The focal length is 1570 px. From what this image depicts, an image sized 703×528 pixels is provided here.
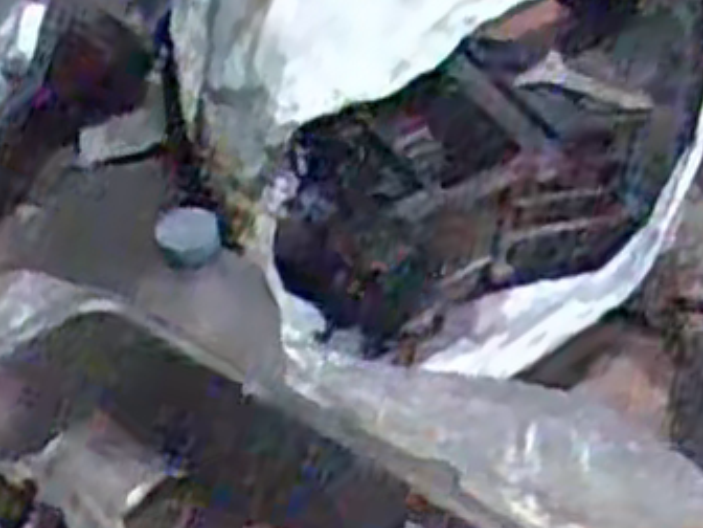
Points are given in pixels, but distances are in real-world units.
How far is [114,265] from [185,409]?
47.1 centimetres

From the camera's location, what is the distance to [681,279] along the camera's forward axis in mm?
1218

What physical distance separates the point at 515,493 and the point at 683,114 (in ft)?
1.089

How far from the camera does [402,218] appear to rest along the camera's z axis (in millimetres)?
1164

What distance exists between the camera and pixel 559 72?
3.733 feet

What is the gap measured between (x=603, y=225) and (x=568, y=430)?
21.4cm

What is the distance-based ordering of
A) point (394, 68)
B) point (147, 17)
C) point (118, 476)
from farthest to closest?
1. point (147, 17)
2. point (394, 68)
3. point (118, 476)

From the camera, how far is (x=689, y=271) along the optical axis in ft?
3.991

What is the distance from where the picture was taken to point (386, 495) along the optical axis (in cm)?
80.1

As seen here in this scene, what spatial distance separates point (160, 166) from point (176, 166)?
0.110ft

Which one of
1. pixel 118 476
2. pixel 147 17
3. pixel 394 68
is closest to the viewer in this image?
pixel 118 476

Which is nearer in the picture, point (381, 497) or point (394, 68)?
point (381, 497)

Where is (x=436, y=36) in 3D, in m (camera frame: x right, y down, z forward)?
(0.062, -0.165, 1.141)

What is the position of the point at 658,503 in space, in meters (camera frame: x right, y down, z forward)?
(0.201, 0.157, 1.034)

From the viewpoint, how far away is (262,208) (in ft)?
3.678

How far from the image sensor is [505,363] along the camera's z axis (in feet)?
3.877

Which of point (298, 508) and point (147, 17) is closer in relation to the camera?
point (298, 508)

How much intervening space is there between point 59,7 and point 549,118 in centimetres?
39.5

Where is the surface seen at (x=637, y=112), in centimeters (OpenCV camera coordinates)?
(21.3, -11.3, 117.1)

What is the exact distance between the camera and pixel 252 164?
1.126m

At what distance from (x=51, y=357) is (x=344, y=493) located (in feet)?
0.537

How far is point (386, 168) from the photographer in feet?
3.747
